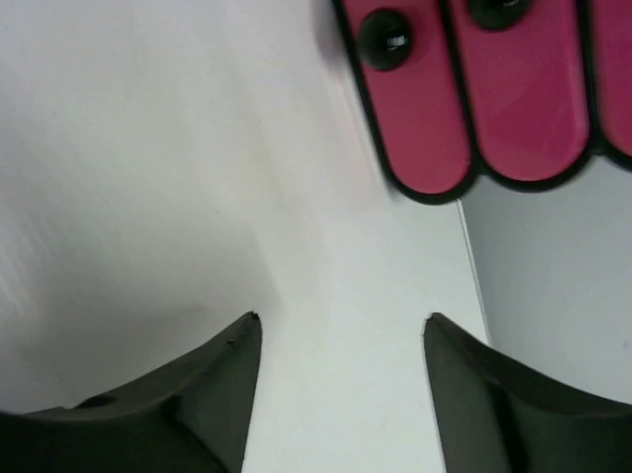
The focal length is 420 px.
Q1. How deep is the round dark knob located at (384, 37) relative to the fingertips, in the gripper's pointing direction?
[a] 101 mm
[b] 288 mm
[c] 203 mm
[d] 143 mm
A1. d

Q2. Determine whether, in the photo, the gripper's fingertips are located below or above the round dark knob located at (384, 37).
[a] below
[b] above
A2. a

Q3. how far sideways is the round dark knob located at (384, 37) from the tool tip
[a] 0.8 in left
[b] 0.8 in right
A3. b

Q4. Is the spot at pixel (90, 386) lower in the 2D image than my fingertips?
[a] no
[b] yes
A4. b

